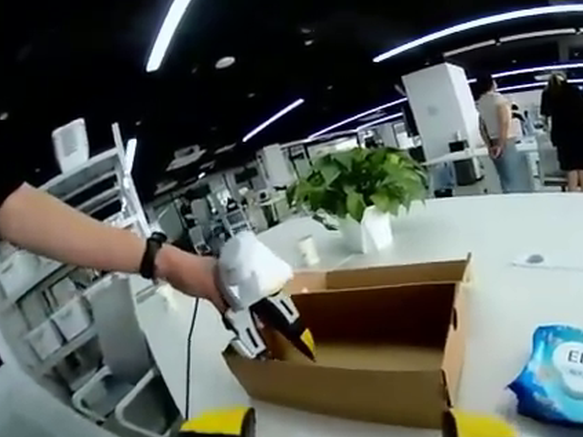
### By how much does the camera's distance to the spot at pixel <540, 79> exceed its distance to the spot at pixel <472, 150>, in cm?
56

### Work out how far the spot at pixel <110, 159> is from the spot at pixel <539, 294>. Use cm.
254

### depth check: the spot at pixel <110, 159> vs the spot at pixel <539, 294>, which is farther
spot at pixel <110, 159>

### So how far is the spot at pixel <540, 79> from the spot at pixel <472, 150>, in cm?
340

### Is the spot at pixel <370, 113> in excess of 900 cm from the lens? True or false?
False

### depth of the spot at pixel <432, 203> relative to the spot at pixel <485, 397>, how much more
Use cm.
90

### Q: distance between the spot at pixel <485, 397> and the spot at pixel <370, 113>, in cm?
620

